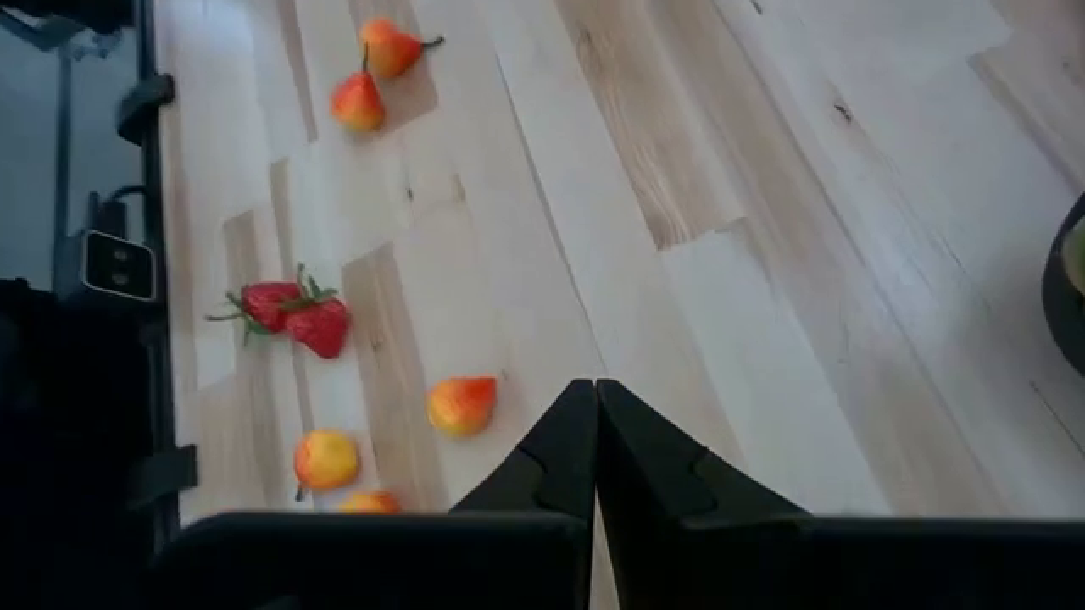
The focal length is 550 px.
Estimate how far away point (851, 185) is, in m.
0.247
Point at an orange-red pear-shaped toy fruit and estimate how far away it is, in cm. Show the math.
Position in the image: (326, 454)
Edges: (315, 431), (332, 489)
Size in pixels = sqrt((332 - 315)^2 + (489 - 431)^2) = 60 px
Real size ≈ 3.1 cm
Distance = focal length * real size / size in pixels = 550 * 3.1 / 60 = 28.4 cm
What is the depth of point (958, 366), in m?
0.216
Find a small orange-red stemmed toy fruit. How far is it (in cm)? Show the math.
Position in the image: (461, 400)
Edges: (428, 406), (492, 406)
Size in pixels = 492 - 428 = 64 px
Real size ≈ 3.0 cm
Distance = focal length * real size / size in pixels = 550 * 3.0 / 64 = 25.8 cm
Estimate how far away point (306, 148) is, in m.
0.372
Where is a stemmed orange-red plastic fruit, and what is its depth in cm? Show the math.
Position in the image: (356, 99)
Edges: (331, 99), (375, 87)
Size in pixels = sqrt((375 - 331)^2 + (99 - 87)^2) = 46 px
Real size ≈ 2.8 cm
Distance = focal length * real size / size in pixels = 550 * 2.8 / 46 = 33.5 cm
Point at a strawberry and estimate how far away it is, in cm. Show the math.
Position in the image: (317, 316)
Edges: (294, 301), (346, 336)
Size in pixels = sqrt((346 - 294)^2 + (336 - 301)^2) = 63 px
Real size ≈ 3.4 cm
Distance = focal length * real size / size in pixels = 550 * 3.4 / 63 = 29.7 cm
